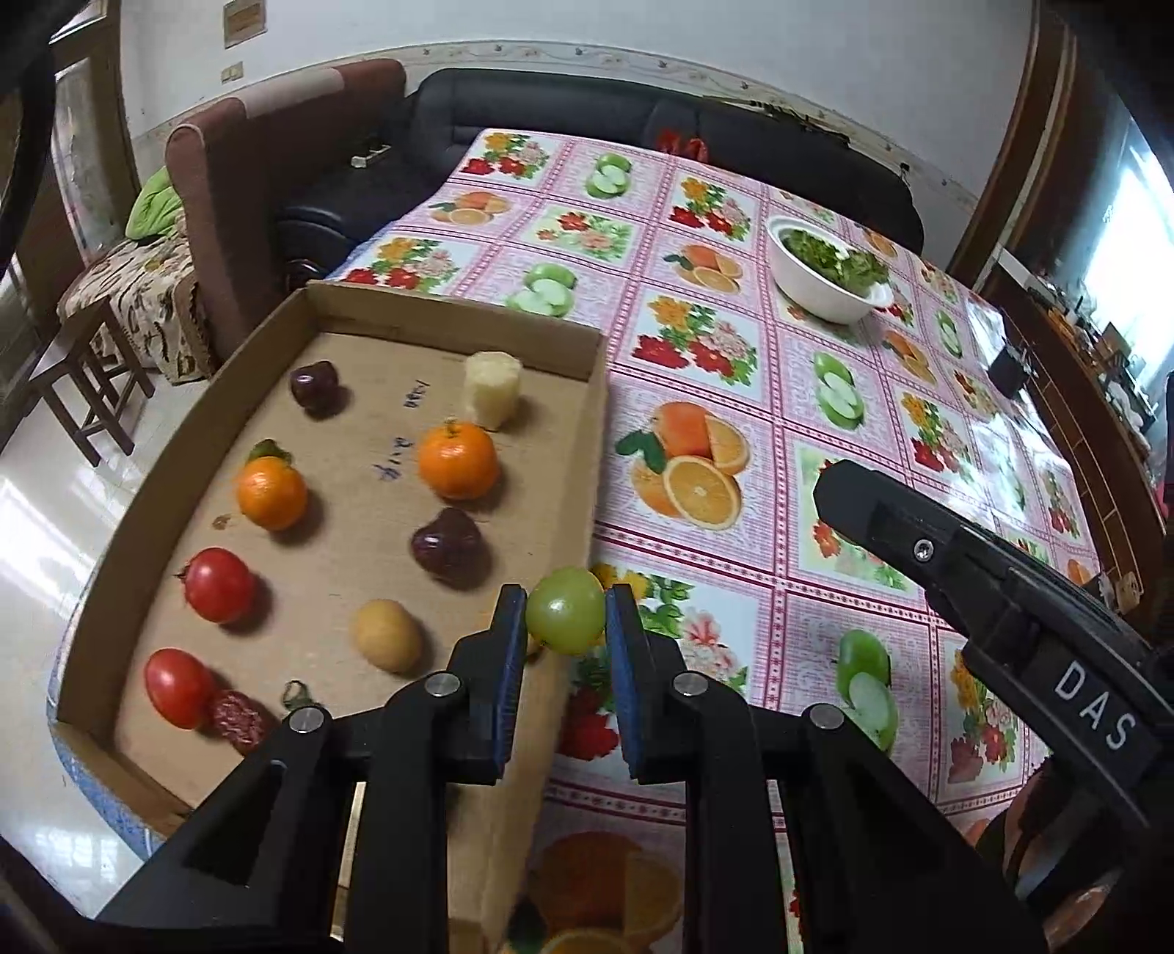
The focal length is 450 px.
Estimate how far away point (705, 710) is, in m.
0.068
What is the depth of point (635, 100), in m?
1.031
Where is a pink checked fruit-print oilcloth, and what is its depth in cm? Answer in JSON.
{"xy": [734, 412], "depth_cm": 28.1}
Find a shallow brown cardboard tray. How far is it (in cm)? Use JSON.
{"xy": [412, 309], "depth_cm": 25.1}
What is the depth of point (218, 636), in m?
0.148
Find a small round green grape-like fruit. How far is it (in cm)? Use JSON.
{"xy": [566, 610], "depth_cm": 11.6}
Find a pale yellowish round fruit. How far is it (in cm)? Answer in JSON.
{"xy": [386, 635], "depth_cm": 14.6}
